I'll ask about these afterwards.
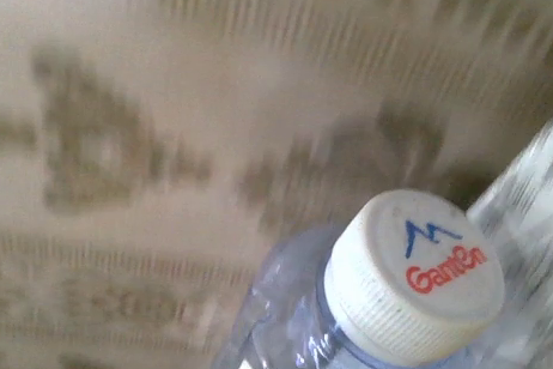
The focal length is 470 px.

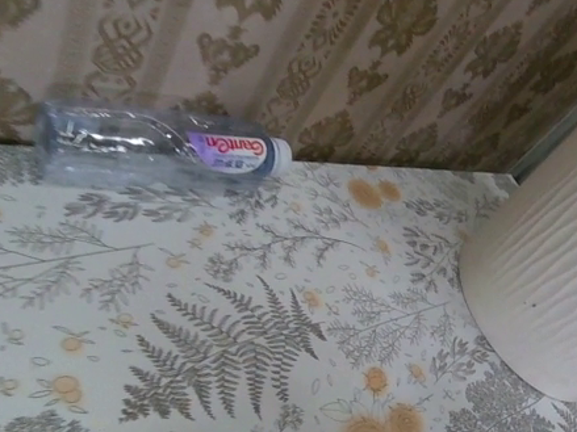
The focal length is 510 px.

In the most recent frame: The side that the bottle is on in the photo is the left.
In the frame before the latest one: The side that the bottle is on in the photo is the right.
